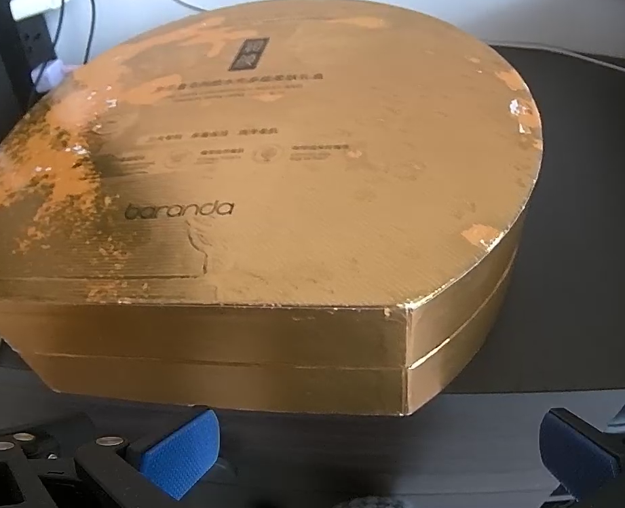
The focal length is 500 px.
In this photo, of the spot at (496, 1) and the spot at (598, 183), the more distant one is the spot at (496, 1).
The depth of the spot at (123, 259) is 8.8 in.
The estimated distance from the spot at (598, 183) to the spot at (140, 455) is 15.4 in.
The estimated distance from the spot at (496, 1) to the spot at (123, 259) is 20.8 in.
